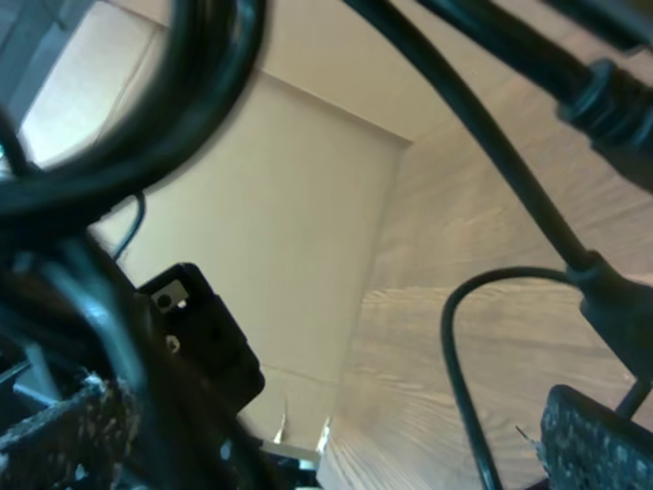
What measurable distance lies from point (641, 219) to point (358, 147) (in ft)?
2.48

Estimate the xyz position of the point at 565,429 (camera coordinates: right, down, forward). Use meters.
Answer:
(0.047, 0.036, 0.085)

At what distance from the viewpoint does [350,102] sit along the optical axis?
0.99 m

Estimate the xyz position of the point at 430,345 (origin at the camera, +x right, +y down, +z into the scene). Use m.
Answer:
(0.165, 0.158, 0.696)

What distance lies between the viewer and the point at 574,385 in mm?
423

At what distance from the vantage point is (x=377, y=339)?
0.89m

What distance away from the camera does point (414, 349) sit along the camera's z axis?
29.24 inches

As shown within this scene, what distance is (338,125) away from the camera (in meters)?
1.09

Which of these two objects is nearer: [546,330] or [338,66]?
[546,330]

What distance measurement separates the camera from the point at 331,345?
102.0 centimetres

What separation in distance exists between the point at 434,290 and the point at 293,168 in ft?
1.57

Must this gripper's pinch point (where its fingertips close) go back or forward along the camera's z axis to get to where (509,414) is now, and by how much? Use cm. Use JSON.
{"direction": "forward", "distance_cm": 39.6}

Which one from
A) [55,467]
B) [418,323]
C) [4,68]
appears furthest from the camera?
[4,68]

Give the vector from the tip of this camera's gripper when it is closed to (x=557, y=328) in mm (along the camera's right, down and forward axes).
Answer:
(246, 56, 373)

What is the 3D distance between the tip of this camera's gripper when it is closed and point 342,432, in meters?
0.88

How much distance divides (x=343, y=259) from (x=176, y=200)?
398 millimetres

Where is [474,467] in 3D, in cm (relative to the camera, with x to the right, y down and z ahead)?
(17.5, 26.3, 51.5)

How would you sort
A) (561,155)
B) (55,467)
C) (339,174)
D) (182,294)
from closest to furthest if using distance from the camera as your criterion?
(55,467)
(182,294)
(561,155)
(339,174)

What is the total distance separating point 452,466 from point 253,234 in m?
0.63

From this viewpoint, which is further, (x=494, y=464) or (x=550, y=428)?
(x=494, y=464)

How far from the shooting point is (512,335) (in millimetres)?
528

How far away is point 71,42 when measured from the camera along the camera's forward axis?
0.96 m

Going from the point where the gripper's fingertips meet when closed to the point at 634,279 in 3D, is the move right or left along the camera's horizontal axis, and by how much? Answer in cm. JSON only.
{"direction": "right", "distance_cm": 28.4}

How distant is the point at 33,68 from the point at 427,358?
3490 mm

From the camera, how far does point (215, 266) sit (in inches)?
38.34

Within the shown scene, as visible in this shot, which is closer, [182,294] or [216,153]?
[182,294]

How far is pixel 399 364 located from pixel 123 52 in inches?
34.58
